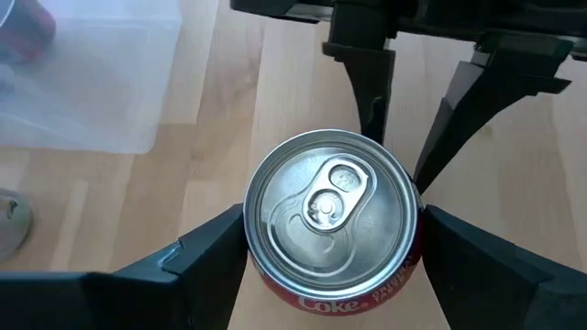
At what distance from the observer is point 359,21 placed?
0.122m

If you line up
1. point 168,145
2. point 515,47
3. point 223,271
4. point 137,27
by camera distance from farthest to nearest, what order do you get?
point 137,27 > point 168,145 > point 515,47 > point 223,271

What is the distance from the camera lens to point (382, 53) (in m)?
0.123

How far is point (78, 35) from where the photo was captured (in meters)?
0.281

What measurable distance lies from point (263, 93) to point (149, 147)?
0.341ft

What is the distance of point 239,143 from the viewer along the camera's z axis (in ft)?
0.786

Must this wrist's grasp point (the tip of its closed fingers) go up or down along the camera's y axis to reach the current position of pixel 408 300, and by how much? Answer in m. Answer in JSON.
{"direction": "down", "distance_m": 0.070}

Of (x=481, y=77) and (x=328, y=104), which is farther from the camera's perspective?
(x=328, y=104)

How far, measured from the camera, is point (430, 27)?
121mm

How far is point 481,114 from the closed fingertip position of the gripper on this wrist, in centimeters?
8.0

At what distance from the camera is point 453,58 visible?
0.249 m

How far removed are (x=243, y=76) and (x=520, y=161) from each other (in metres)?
0.230

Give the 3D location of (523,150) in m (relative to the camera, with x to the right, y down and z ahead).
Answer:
(0.173, -0.013, 0.223)

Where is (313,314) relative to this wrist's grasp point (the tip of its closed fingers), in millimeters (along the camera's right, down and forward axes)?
(2, 80, 91)

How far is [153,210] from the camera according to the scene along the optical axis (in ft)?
0.749

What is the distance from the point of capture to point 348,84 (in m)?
0.249

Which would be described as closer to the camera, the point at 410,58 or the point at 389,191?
the point at 389,191

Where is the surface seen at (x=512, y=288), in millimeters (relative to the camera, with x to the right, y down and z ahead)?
(45, 25, 61)

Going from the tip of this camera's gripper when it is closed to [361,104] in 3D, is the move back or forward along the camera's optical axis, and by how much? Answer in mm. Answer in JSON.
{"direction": "forward", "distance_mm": 32}

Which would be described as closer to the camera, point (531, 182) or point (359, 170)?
point (359, 170)

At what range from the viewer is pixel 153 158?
0.241 metres

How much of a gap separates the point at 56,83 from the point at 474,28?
0.326 metres

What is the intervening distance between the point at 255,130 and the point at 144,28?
15.5 centimetres

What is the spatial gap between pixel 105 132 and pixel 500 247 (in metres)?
0.281

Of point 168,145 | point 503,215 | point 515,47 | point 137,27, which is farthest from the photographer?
point 137,27

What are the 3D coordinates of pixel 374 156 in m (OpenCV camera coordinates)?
(0.026, -0.004, 0.099)

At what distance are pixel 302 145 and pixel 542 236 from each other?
20.6 cm
